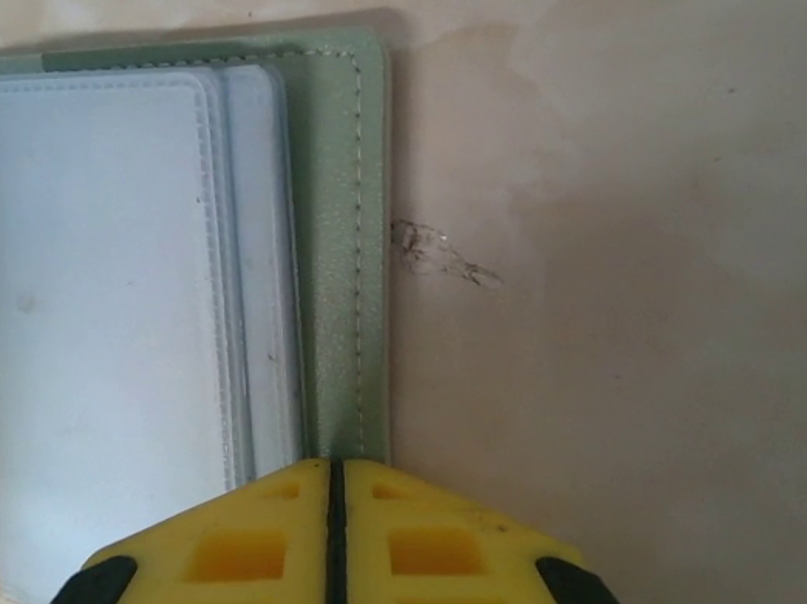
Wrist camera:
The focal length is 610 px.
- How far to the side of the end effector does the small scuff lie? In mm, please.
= right 12
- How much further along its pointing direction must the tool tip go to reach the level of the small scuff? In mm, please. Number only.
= 8
